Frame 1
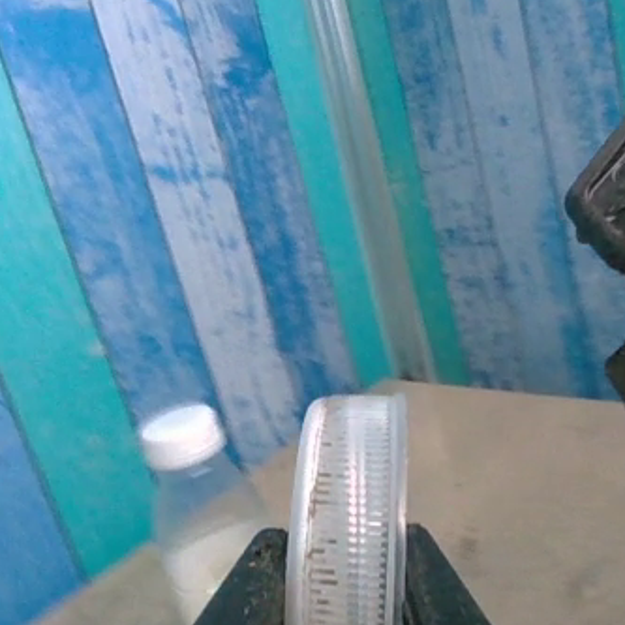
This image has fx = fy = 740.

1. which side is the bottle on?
left
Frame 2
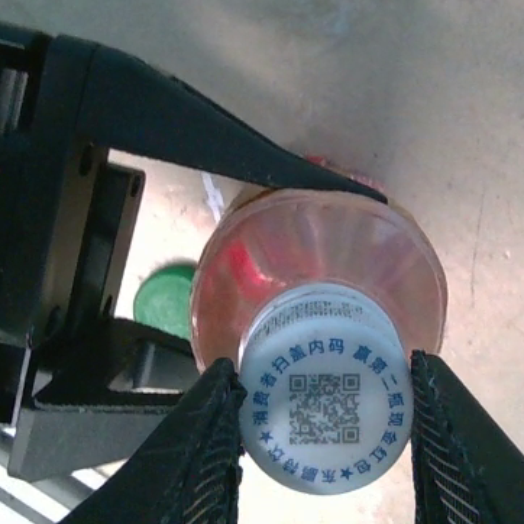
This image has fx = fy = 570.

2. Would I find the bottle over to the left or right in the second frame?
right
